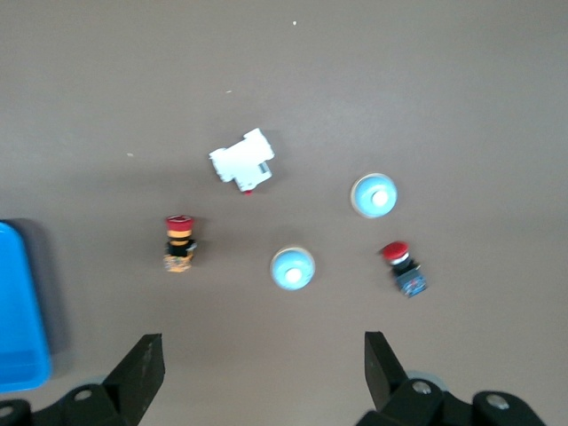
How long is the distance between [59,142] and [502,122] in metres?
0.639

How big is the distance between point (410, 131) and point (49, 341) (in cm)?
64.6

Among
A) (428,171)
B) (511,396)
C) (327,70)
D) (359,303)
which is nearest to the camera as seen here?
(511,396)

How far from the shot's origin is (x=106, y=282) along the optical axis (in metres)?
0.527

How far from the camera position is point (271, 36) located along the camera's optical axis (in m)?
0.467

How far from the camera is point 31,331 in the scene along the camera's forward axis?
0.534 metres

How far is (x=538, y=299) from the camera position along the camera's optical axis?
0.550 metres

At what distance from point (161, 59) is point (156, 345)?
438 millimetres

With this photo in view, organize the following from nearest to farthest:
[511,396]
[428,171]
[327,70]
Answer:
[511,396]
[327,70]
[428,171]

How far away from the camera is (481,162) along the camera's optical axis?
1.661 feet

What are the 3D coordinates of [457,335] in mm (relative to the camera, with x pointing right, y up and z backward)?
(281, -199, -559)

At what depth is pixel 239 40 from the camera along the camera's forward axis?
0.467 meters

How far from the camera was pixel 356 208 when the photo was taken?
20.07 inches

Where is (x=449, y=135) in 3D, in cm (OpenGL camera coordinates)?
(23.8, 11.5, -49.8)

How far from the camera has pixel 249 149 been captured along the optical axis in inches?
18.25

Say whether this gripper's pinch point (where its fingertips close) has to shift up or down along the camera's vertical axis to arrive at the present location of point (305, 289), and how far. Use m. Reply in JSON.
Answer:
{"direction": "down", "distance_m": 0.058}

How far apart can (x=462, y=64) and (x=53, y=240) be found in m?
0.649

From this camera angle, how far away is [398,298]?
0.544 m

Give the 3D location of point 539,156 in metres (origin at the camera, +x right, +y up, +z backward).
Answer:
(0.377, 0.086, -0.506)

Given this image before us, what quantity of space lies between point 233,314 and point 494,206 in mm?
436

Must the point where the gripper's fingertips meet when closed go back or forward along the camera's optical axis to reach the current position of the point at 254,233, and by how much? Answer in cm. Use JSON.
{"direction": "forward", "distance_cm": 35.6}

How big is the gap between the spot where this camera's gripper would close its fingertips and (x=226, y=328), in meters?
0.411

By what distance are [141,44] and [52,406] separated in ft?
1.568

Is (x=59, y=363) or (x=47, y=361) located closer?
(x=47, y=361)

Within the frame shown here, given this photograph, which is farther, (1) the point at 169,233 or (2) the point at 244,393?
(2) the point at 244,393

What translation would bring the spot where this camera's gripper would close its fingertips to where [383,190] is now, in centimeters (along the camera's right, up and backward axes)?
(14.6, 9.3, -31.0)

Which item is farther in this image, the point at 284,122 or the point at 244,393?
the point at 244,393
